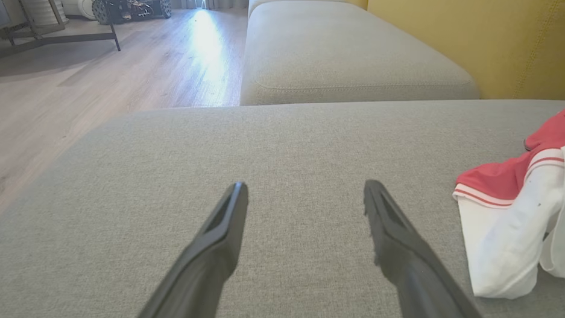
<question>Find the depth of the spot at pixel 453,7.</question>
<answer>0.81 m, roughly.</answer>
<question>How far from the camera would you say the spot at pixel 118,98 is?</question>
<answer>About 1.43 m from the camera.</answer>
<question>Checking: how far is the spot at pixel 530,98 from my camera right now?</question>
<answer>I'd say 0.62 m.</answer>
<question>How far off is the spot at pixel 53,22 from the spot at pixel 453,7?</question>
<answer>About 3.16 m apart.</answer>
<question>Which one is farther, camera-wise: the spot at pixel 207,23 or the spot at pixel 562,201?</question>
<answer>The spot at pixel 207,23 is the more distant one.</answer>
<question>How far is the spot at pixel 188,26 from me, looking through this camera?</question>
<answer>About 2.69 m from the camera.</answer>
